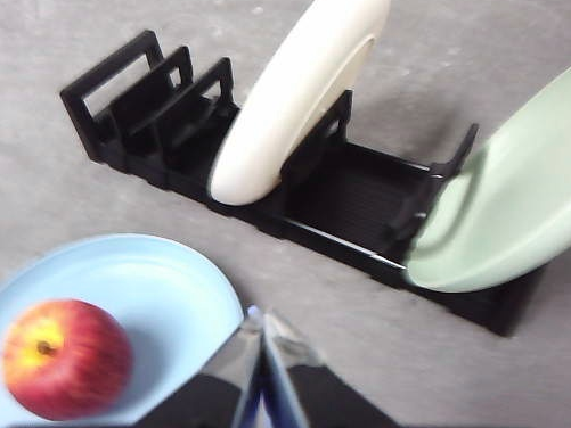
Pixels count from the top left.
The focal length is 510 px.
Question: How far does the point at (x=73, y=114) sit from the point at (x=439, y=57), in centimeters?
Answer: ~38.6 cm

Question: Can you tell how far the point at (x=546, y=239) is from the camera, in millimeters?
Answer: ~242 mm

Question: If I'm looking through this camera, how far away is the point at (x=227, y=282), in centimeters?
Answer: ~36.4 cm

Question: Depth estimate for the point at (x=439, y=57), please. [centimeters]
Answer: ~57.6 cm

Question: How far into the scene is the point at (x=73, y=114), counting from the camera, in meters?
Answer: ~0.457 m

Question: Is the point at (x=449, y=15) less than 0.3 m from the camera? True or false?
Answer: false

